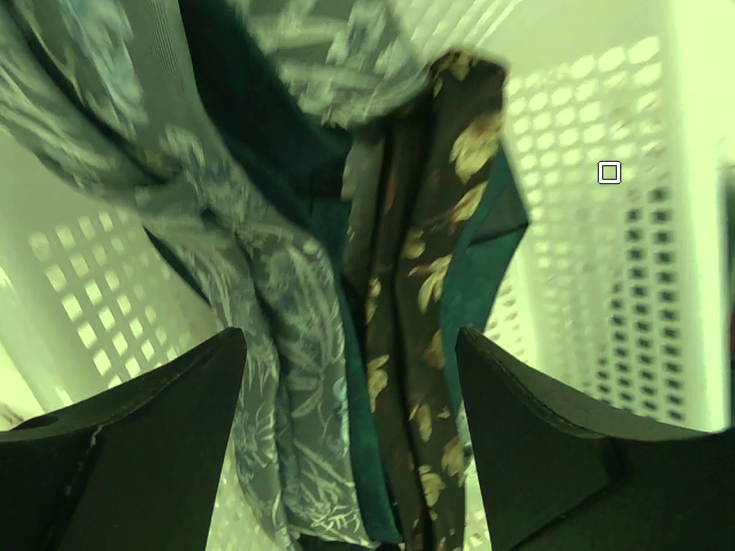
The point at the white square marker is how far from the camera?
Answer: Along the camera's viewing axis, the point at the white square marker is 22.3 cm out.
